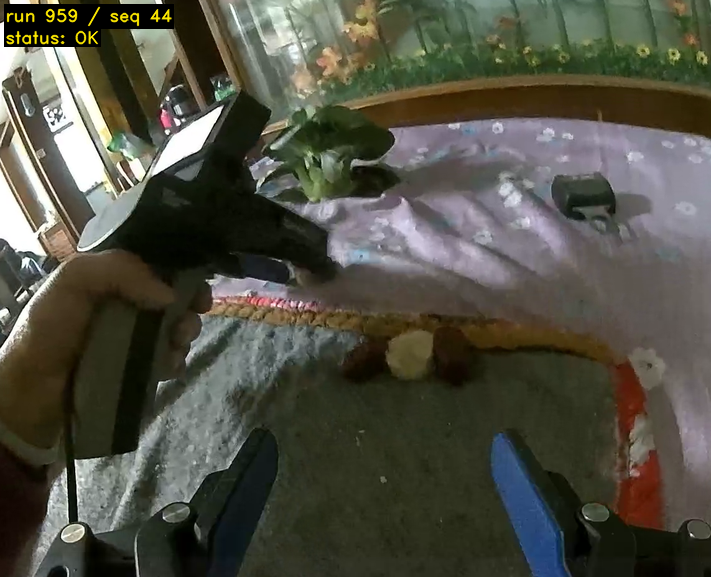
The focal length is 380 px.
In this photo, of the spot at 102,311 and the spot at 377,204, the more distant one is the spot at 377,204.
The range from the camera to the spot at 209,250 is 16.8 centimeters.
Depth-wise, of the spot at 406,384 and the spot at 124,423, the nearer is the spot at 124,423.
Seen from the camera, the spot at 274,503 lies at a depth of 15.7 centimeters.
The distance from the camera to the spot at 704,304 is 16.0 centimeters.
